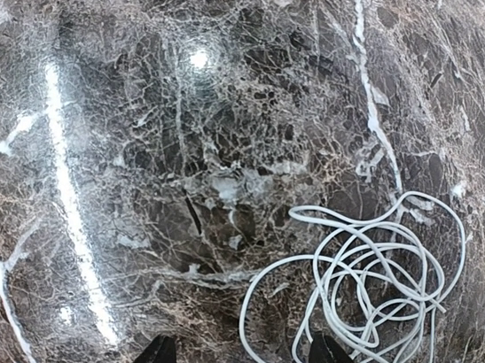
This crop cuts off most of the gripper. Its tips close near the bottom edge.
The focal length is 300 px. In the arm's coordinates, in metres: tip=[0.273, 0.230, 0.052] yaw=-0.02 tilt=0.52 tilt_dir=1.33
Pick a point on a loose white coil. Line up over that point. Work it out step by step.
Loose white coil: at (383, 276)
Spot straight below the gripper: (232, 314)
Gap right in the picture ~ 0.078 m
Gap up in the picture ~ 0.014 m
Picture right, in the arm's axes = (cos(yaw), sin(yaw)) = (cos(-0.02), sin(-0.02)) = (1.000, -0.020)
Picture up, in the arm's axes = (-sin(yaw), cos(yaw)) = (0.020, 1.000)
Move = gap right * picture right + gap up * picture up = 0.078 * (1.000, -0.020) + 0.014 * (0.020, 1.000) = (0.078, 0.012) m
Target = tip + move = (0.273, 0.230) + (0.078, 0.012) = (0.351, 0.242) m
Distance to move = sqrt(0.078**2 + 0.012**2) = 0.079 m
Lined up before moving (within 0.02 m)? 0.079 >= 0.02, so no
